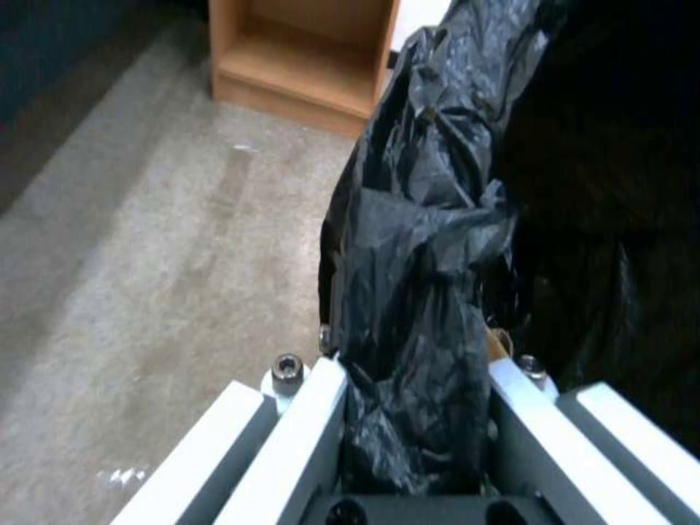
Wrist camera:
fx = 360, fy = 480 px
Tell me: the surface at (249,317) or the surface at (262,26), which is nearer the camera? Reply in plain English.
The surface at (249,317) is nearer the lens.

I'd like the distance from the camera to the surface at (303,185). Reply in plain English.
Roughly 0.766 m from the viewpoint.

Is the surface at (119,131) more than 0.4 m from where the picture was taken?
yep

So how far away from us is the surface at (295,49) in this picture? Reply in plain English.
The surface at (295,49) sits about 0.942 m away.

